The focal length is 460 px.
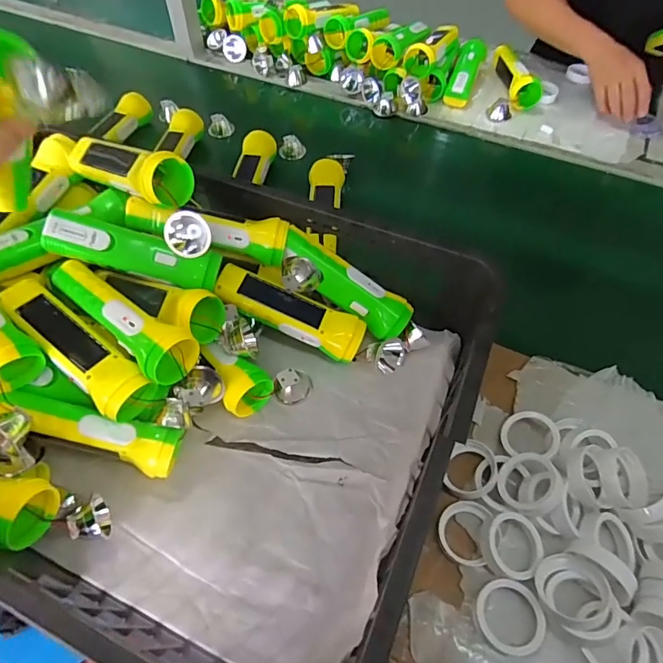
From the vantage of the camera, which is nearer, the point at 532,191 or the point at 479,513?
the point at 479,513

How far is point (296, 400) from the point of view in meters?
0.494

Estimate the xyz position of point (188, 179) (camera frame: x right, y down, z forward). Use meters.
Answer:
(-0.138, -0.147, 0.447)

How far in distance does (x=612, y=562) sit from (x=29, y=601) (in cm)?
40.2

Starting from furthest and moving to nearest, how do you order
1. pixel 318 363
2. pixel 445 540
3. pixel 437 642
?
pixel 318 363 → pixel 445 540 → pixel 437 642

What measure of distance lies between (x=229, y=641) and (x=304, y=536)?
9.6cm

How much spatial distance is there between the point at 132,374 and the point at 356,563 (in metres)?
0.254

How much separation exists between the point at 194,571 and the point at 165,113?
67.6 centimetres

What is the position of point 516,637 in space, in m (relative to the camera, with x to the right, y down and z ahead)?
(0.146, 0.241, 0.365)

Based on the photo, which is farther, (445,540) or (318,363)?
(318,363)

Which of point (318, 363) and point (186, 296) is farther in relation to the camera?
point (318, 363)

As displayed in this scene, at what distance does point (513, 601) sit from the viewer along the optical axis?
0.378m

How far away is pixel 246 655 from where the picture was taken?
0.362 m

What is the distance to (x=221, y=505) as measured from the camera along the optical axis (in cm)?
43.1

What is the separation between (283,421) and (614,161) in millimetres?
616

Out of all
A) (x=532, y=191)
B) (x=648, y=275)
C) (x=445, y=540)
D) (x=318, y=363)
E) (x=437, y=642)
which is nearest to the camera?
(x=437, y=642)

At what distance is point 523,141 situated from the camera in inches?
28.06

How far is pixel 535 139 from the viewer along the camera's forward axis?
0.715m

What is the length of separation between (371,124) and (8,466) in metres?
0.706

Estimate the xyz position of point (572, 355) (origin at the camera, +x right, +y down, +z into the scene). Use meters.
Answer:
(0.452, 0.045, 0.871)

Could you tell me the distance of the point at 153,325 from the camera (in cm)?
40.0

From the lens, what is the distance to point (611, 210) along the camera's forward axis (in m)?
0.856

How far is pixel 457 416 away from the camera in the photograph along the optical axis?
0.345 m
